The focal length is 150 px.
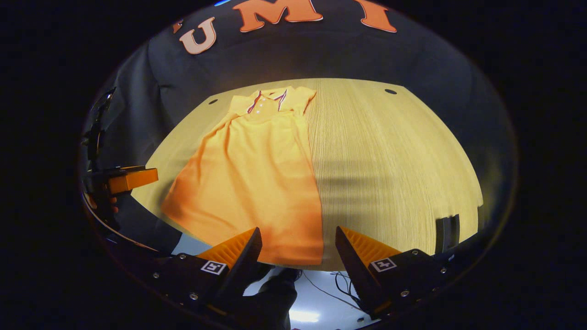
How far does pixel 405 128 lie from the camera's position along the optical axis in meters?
0.276

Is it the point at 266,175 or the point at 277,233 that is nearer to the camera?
the point at 277,233

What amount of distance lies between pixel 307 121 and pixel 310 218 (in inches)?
9.95

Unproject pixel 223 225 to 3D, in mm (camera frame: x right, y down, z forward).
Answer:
(-111, 100, 194)

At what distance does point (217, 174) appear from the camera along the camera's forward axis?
255 millimetres

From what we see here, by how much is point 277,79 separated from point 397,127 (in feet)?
2.040

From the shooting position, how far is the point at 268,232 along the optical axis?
18.4cm

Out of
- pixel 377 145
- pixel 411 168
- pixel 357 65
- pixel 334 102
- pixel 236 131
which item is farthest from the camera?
pixel 357 65

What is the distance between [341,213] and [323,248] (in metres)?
0.060

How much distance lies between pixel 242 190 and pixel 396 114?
0.439 meters

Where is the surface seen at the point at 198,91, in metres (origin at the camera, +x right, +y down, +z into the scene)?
(-0.594, -0.538, 0.640)

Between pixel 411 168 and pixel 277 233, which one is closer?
pixel 277 233

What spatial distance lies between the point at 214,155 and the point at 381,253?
1.111 ft

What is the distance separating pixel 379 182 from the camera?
207 millimetres

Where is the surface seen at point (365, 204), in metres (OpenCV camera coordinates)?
(0.102, 0.058, 0.190)

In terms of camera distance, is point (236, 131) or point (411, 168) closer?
point (411, 168)

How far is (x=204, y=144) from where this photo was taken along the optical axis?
1.045 feet

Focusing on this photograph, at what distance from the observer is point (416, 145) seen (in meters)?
0.238

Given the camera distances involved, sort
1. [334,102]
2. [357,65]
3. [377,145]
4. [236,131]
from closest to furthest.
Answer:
[377,145] → [236,131] → [334,102] → [357,65]

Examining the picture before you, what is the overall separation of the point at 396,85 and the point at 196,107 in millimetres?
1070

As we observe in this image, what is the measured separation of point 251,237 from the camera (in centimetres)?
12.1

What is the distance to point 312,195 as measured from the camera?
212 millimetres

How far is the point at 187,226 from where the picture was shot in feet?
0.628
